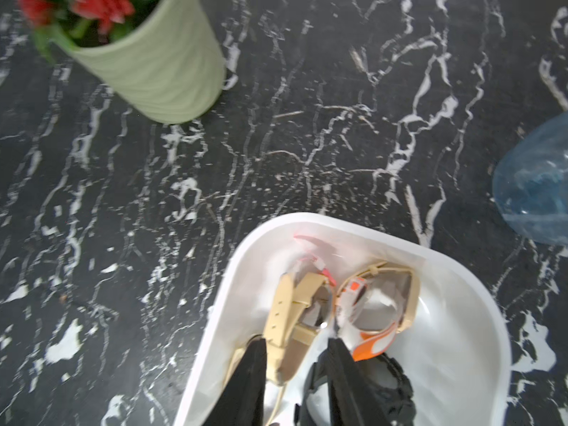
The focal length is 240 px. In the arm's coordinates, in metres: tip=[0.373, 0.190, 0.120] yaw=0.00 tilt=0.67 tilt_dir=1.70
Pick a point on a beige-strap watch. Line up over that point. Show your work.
Beige-strap watch: at (283, 313)
Where the gripper would land: (317, 313)
Gap right in the image ≈ -0.020 m
Gap up in the image ≈ 0.005 m
Image right, in the arm's axes = (cos(yaw), sin(yaw)) = (cos(0.00), sin(0.00)) = (1.000, 0.000)
Image up, in the arm's axes = (-sin(yaw), cos(yaw)) = (0.000, 1.000)
Move = gap right · image right + gap up · image up = -0.020 · (1.000, 0.000) + 0.005 · (0.000, 1.000) = (-0.020, 0.005) m
Goal = tip + move = (0.373, 0.190) + (-0.020, 0.005) = (0.353, 0.195) m
Distance to move = √((-0.020)² + 0.005²) = 0.021 m
Already lined up (within 0.02 m)? 0.021 ≥ 0.02, so no
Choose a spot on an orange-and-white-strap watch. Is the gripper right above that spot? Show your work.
Orange-and-white-strap watch: at (369, 341)
Where the gripper would land: (317, 313)
Gap right in the image ≈ 0.035 m
Gap up in the image ≈ -0.014 m
Image right, in the arm's axes = (cos(yaw), sin(yaw)) = (cos(0.00), sin(0.00)) = (1.000, 0.000)
Image up, in the arm's axes = (-sin(yaw), cos(yaw)) = (0.000, 1.000)
Move = gap right · image right + gap up · image up = 0.035 · (1.000, 0.000) + (-0.014) · (0.000, 1.000) = (0.035, -0.014) m
Goal = tip + move = (0.373, 0.190) + (0.035, -0.014) = (0.408, 0.176) m
Distance to move = √(0.035² + (-0.014)²) = 0.038 m
Lined up (within 0.02 m)? 0.038 ≥ 0.02, so no
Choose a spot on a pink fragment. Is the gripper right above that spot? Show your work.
Pink fragment: at (325, 273)
Where the gripper would land: (317, 313)
Gap right in the image ≈ 0.006 m
Gap up in the image ≈ 0.027 m
Image right, in the arm's axes = (cos(yaw), sin(yaw)) = (cos(0.00), sin(0.00)) = (1.000, 0.000)
Image up, in the arm's axes = (-sin(yaw), cos(yaw)) = (0.000, 1.000)
Move = gap right · image right + gap up · image up = 0.006 · (1.000, 0.000) + 0.027 · (0.000, 1.000) = (0.006, 0.027) m
Goal = tip + move = (0.373, 0.190) + (0.006, 0.027) = (0.379, 0.217) m
Distance to move = √(0.006² + 0.027²) = 0.028 m
Lined up (within 0.02 m)? 0.028 ≥ 0.02, so no
